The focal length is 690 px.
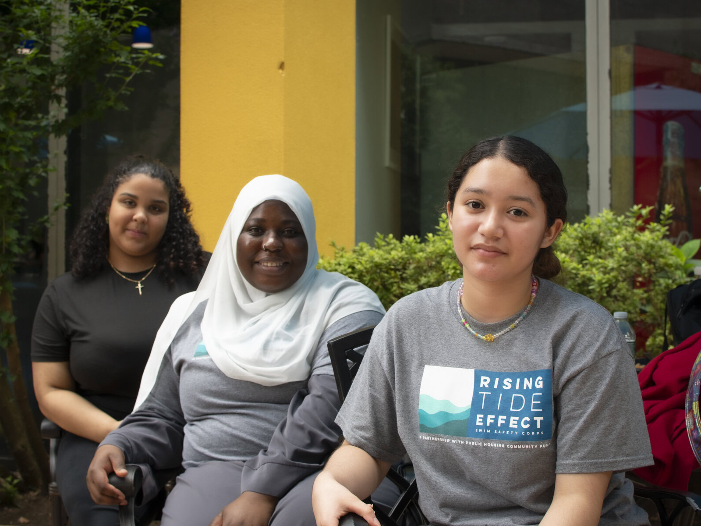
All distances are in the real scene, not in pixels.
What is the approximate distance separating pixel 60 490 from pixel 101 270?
932 millimetres

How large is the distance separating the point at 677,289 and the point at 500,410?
141cm

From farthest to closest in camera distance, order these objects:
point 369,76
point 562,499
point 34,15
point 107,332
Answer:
point 369,76 > point 34,15 > point 107,332 > point 562,499

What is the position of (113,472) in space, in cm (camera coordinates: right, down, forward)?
(-77, 68, 225)

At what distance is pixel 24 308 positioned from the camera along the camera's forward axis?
4706 millimetres

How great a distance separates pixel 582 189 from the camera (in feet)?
14.6

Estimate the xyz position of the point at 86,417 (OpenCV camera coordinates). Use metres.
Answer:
(-1.03, 0.61, 2.68)

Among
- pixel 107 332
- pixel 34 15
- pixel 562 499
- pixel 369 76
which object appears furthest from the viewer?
pixel 369 76

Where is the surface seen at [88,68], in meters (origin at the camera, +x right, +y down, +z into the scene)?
(-1.51, -1.12, 3.95)

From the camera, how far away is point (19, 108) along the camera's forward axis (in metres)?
3.88

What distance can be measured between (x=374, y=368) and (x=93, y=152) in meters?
3.72

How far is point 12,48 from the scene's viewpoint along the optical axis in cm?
395

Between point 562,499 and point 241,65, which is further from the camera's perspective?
point 241,65

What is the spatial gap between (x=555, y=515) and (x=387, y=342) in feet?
1.88

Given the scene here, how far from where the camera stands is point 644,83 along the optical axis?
437cm

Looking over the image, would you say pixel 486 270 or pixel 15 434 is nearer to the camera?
pixel 486 270

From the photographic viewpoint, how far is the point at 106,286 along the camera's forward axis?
2.95m

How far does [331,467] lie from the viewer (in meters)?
1.75

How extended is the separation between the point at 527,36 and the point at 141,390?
3.37 m

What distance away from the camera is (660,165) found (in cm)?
437

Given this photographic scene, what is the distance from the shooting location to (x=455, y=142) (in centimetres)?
464

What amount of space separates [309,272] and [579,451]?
4.27 feet

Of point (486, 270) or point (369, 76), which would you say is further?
point (369, 76)
